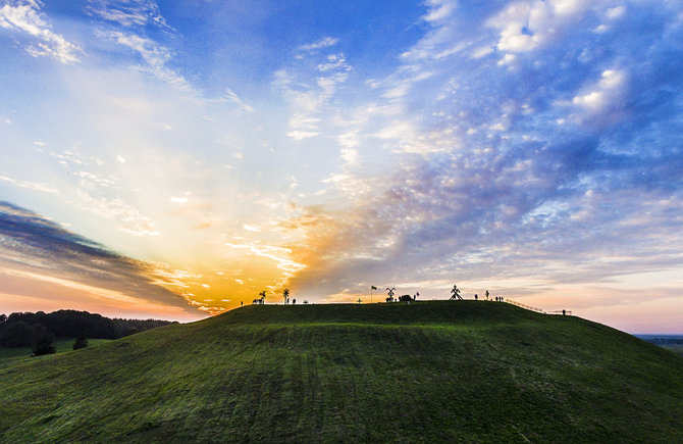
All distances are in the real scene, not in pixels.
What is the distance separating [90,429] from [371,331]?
38.5 metres

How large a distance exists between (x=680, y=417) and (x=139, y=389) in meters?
62.0

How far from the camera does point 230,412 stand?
3444 centimetres

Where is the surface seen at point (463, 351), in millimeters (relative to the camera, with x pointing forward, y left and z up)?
(48875, -17538, -18638)

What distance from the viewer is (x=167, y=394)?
3972 cm

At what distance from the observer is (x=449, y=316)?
69875mm

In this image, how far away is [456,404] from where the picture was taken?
3538 cm

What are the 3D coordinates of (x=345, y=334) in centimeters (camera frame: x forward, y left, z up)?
(5675, -60, -1874)

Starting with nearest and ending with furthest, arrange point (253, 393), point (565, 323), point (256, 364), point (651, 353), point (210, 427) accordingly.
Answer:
point (210, 427) < point (253, 393) < point (256, 364) < point (651, 353) < point (565, 323)

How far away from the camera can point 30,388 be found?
45.9m

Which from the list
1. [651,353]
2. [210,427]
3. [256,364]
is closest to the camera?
[210,427]

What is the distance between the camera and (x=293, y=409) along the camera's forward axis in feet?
113

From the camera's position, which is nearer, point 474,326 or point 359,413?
point 359,413

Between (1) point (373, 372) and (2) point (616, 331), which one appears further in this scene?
(2) point (616, 331)

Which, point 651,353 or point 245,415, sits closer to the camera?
point 245,415

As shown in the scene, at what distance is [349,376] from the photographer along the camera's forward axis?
41.3m

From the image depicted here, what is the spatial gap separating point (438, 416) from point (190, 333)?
53973 mm

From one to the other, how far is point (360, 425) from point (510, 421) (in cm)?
1466

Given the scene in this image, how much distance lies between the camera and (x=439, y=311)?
73438 mm

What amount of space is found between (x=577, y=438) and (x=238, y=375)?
36.6m

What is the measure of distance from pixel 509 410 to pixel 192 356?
4412 centimetres

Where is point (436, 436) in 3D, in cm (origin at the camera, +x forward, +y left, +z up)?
(3042, -854, -1918)

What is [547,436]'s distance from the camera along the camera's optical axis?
30969 millimetres
